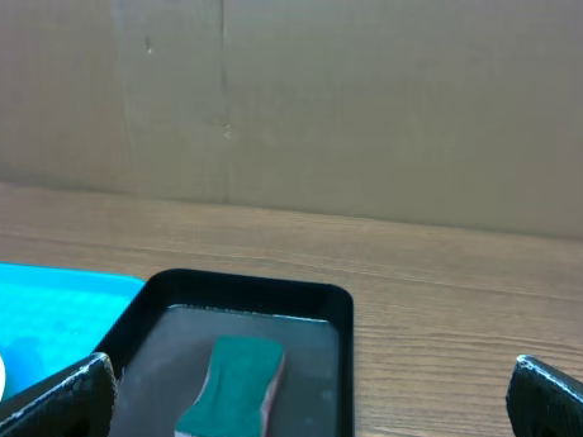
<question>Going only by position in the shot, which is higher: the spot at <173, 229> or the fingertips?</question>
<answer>The spot at <173, 229>.</answer>
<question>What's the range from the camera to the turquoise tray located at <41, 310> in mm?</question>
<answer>About 380 millimetres.</answer>
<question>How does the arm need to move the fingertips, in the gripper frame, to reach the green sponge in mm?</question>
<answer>Left by 54 millimetres, then down by 146 millimetres, then forward by 113 millimetres.</answer>
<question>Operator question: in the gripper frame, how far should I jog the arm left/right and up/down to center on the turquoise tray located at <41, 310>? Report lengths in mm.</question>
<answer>Left by 252 millimetres, then down by 159 millimetres.</answer>
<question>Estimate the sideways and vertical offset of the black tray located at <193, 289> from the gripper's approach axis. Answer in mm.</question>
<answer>Left by 113 millimetres, then down by 147 millimetres.</answer>
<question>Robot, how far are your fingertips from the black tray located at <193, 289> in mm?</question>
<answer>About 319 millimetres.</answer>
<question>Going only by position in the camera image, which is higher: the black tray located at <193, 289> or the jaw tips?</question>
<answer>The black tray located at <193, 289>.</answer>
